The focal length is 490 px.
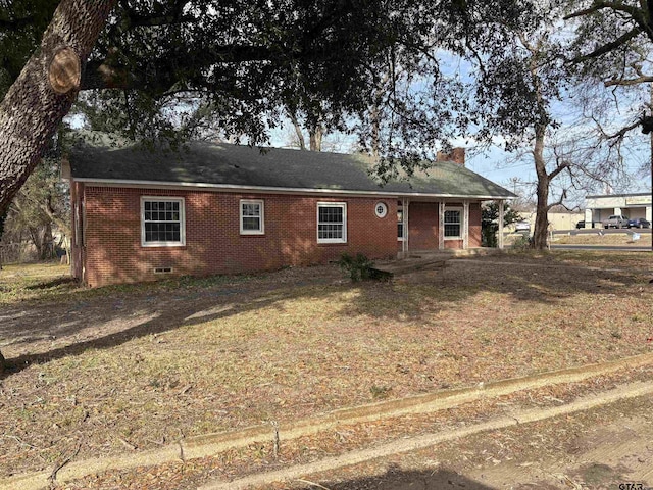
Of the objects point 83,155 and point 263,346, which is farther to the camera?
point 83,155

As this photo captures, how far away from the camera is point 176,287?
13.4 m

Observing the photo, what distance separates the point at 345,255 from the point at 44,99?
316 inches

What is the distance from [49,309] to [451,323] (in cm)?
820

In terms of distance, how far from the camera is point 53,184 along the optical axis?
94.6 feet

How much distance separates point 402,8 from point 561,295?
20.2 ft

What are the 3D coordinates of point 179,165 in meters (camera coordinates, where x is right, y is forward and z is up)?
(-4.93, 16.34, 2.64)

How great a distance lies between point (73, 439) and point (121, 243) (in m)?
11.7

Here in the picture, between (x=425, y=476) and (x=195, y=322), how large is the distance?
5.57 metres

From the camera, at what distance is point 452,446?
12.9 ft

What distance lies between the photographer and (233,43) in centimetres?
812

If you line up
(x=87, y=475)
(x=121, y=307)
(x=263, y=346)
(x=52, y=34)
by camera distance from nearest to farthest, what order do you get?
(x=87, y=475), (x=52, y=34), (x=263, y=346), (x=121, y=307)

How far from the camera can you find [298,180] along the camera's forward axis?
18109 mm

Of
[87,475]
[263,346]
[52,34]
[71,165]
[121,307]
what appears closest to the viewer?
[87,475]

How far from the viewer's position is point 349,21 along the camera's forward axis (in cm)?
787

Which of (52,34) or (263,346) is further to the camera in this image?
(263,346)

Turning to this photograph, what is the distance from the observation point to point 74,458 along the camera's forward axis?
348 centimetres

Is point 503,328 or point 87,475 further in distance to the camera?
point 503,328

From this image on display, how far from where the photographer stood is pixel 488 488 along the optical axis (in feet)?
10.8

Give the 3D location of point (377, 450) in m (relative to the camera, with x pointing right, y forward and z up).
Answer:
(0.39, 3.79, -1.59)

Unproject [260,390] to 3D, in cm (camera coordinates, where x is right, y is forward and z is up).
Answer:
(-64, 477, -142)

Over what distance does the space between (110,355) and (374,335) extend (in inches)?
133

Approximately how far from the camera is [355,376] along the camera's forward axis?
17.0 feet
